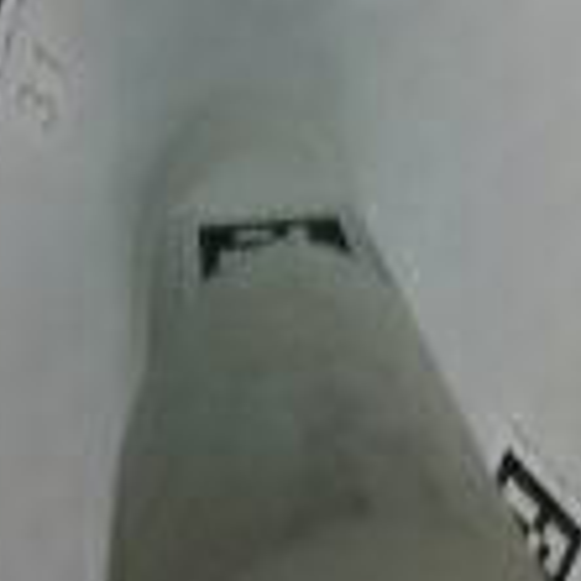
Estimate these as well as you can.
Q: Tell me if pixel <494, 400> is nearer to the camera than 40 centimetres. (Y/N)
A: Y
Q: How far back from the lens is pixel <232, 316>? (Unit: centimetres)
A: 8.7 centimetres
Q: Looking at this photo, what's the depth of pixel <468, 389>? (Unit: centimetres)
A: 16.1 centimetres
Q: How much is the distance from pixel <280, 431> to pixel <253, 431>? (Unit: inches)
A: 0.1 inches
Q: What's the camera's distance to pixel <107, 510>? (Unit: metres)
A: 0.155 metres
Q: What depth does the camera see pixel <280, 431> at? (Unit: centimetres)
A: 7.1 centimetres
